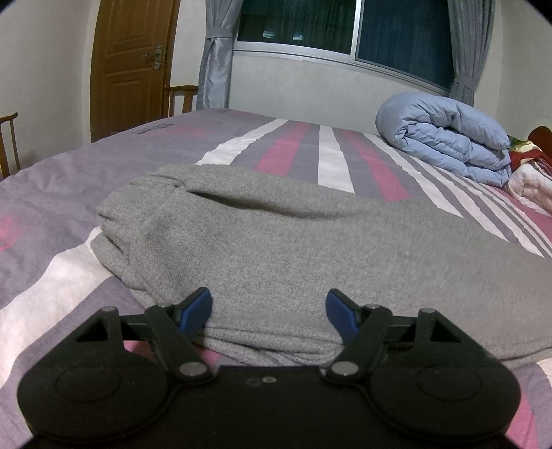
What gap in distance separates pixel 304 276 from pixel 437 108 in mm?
848

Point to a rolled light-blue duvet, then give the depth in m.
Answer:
[445,138], 0.681 m

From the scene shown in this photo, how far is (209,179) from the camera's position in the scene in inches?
8.71

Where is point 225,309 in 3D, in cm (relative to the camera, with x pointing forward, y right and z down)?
(13.9, -2.5, 4.1)

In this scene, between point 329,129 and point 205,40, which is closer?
point 329,129

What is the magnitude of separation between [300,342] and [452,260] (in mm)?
180

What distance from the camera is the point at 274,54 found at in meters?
1.36

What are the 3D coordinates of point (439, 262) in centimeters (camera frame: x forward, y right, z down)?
(19.3, 15.2, 2.3)

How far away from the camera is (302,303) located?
14.8 centimetres

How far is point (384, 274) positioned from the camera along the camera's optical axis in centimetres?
17.4

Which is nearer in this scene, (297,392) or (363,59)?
(297,392)

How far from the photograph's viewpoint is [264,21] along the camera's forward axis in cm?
126.9

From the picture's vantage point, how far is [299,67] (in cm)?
137.1

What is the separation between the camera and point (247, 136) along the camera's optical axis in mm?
610

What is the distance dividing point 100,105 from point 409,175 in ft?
7.14

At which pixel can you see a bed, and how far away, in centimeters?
(51, 193), 25.8 centimeters

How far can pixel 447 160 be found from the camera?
2.268ft

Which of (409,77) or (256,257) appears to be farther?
(409,77)

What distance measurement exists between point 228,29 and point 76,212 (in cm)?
159.2
